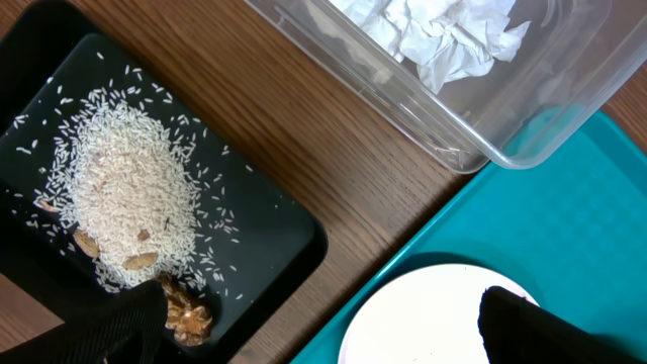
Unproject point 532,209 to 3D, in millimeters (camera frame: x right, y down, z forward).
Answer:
(182, 24, 285)

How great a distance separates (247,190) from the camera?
0.28m

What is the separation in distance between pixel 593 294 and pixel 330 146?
0.27 metres

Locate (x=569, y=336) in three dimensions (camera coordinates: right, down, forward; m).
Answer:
(0.049, 0.030, 0.064)

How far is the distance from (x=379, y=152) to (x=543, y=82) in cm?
14.5

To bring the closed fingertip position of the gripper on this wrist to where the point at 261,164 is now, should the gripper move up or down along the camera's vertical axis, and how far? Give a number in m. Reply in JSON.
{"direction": "up", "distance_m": 0.049}

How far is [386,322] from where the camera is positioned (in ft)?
0.94

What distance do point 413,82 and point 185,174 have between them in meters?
0.19

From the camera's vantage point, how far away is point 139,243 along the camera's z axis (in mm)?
276

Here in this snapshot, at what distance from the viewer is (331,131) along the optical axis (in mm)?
276

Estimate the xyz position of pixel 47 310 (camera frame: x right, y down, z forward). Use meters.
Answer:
(-0.244, 0.113, 0.286)

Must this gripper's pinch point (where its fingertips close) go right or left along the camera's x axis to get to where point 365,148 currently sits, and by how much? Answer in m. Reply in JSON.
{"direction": "right", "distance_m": 0.036}

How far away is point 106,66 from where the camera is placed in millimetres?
261

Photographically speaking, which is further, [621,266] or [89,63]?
[621,266]

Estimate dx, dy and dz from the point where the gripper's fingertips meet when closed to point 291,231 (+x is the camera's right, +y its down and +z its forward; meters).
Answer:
(-0.027, 0.008, 0.187)

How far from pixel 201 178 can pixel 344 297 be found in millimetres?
161

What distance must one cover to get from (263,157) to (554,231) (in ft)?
0.86

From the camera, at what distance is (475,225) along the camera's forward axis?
0.28 m

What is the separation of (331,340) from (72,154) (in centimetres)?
27.0

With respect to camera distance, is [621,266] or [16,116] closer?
[16,116]

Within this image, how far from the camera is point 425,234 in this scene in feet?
0.90

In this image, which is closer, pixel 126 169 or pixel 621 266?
pixel 126 169

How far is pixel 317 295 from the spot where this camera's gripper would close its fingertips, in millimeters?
207

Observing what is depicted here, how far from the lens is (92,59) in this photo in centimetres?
26.0

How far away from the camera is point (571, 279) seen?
0.957 feet
